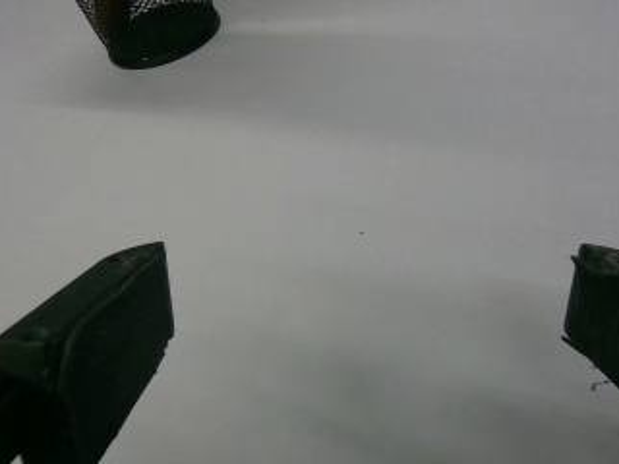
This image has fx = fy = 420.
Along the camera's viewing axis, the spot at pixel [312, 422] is 12 centimetres out.
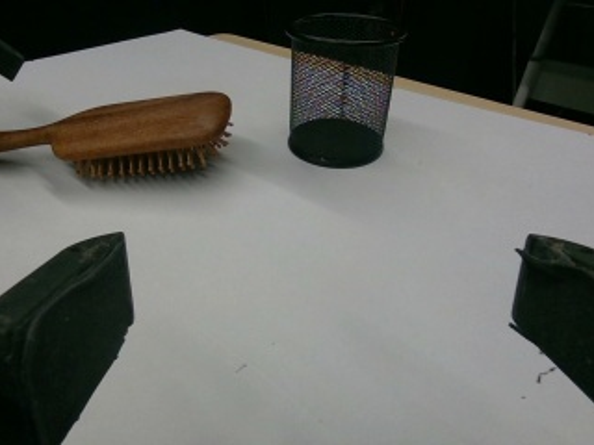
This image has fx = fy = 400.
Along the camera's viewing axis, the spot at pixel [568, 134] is 39 centimetres out.
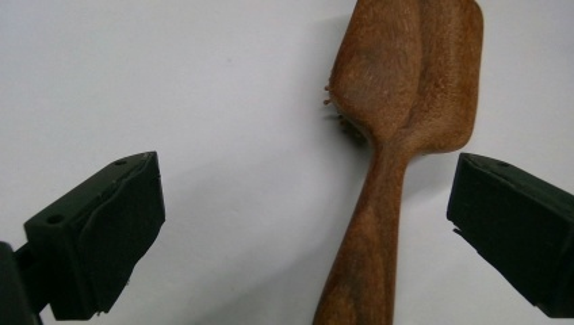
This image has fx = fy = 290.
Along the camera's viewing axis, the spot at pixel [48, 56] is 17 centimetres out.
